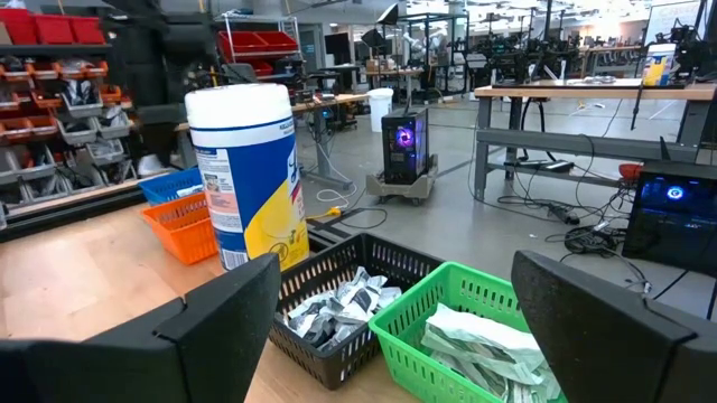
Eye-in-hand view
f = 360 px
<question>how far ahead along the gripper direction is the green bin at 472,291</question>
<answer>Roughly 172mm.</answer>
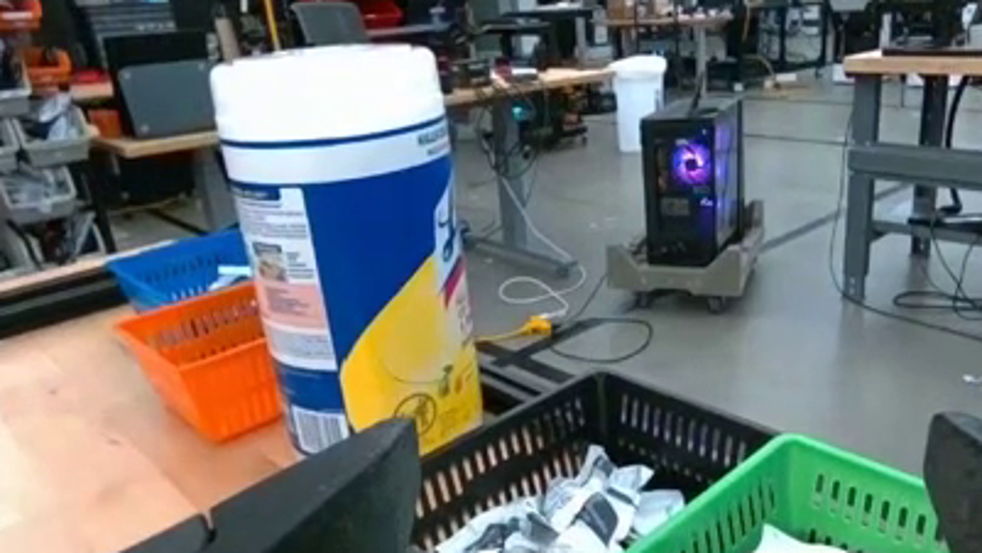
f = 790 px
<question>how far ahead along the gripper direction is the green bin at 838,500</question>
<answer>Roughly 173mm.</answer>
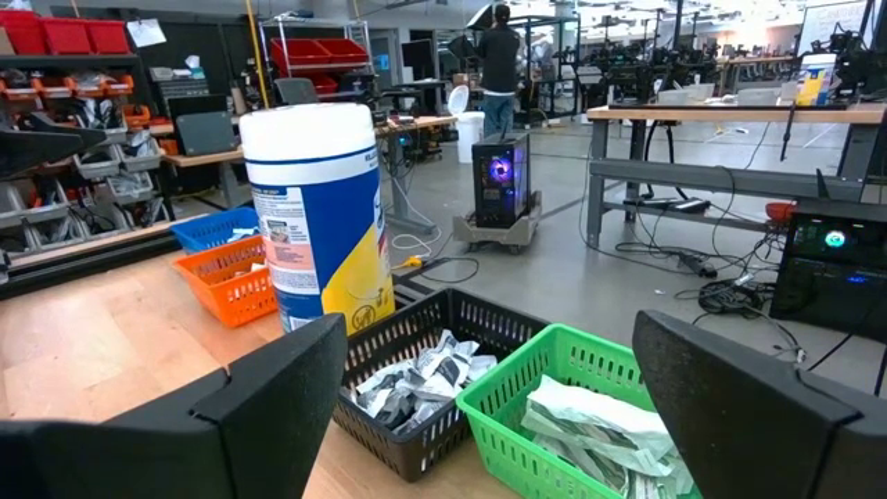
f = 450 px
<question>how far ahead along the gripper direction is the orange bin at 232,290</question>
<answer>Roughly 301mm.</answer>
